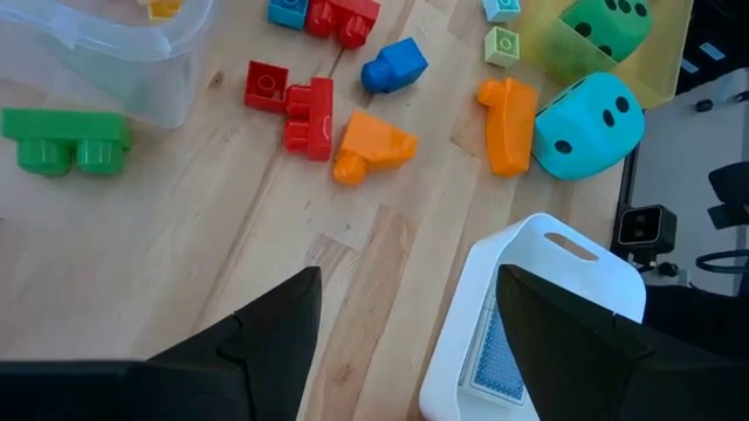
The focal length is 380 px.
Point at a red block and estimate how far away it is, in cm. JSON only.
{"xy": [308, 129], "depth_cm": 31.0}
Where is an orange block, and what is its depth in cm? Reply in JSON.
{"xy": [378, 146], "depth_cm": 32.3}
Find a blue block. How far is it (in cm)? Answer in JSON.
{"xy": [399, 64], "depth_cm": 34.7}
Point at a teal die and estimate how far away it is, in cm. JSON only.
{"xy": [591, 118], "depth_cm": 35.2}
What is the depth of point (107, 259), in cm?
26.8
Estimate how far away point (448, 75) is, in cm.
40.3
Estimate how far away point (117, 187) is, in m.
0.28
